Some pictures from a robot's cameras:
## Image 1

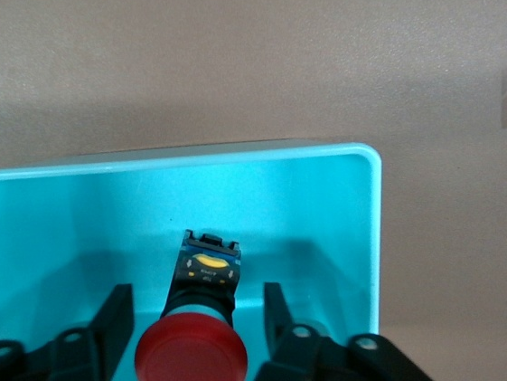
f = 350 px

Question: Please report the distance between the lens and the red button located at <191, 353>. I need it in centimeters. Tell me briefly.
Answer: 11.1 cm.

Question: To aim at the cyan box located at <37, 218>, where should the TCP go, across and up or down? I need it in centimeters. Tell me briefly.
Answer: I'd say 7.2 cm to the left and 4.0 cm up.

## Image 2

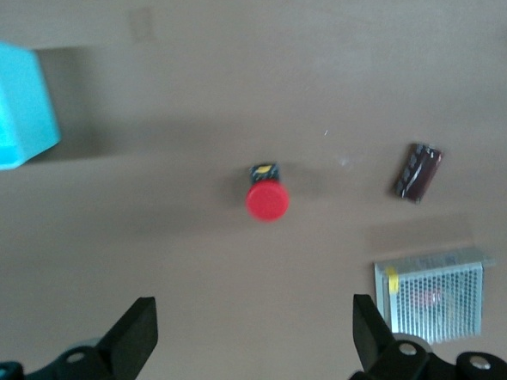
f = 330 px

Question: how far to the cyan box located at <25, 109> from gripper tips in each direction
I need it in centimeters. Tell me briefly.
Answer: About 21.5 cm to the left, 11.2 cm up and 14.0 cm forward.

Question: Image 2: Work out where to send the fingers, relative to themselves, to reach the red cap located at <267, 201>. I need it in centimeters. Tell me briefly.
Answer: 0.1 cm to the right, 2.9 cm up and 13.7 cm forward from the fingertips.

